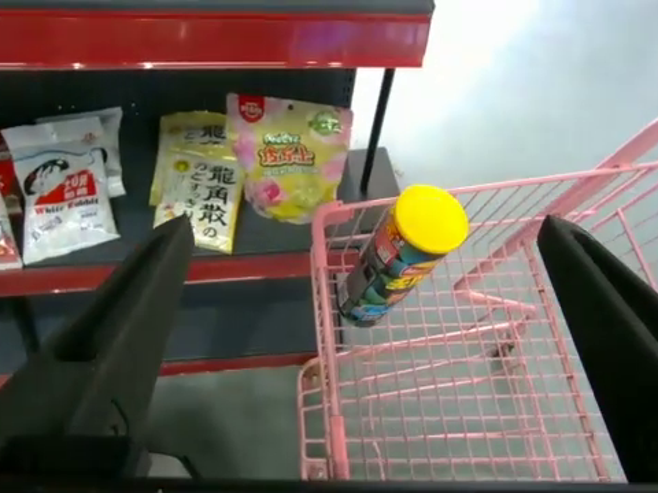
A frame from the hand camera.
How much farther from the viewer is the point at 587,95 than the point at 280,49 in inches?
54 inches.
Could you check which is nearer to the camera, the point at 288,122 or the point at 454,392?
The point at 288,122.
what is distance of the point at 21,148 to the camera
Give it in inches.
27 inches.
Quick one: depth of the point at 22,44 in inches?
13 inches.
